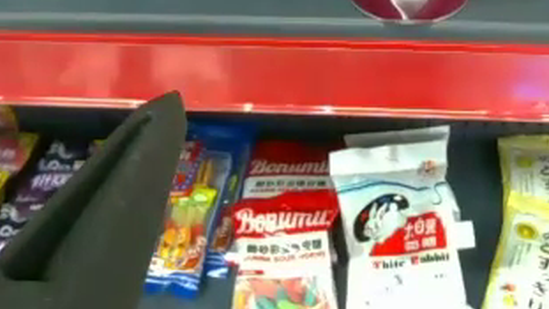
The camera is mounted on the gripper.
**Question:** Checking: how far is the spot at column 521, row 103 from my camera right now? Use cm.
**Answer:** 28.3 cm.

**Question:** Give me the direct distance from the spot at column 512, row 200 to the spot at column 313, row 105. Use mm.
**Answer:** 464 mm.

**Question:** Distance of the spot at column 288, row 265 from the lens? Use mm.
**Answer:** 660 mm.

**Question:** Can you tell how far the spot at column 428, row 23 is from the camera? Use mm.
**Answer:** 285 mm.

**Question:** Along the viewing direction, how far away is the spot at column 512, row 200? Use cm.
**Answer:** 67.7 cm.

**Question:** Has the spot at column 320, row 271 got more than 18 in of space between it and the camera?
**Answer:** Yes.

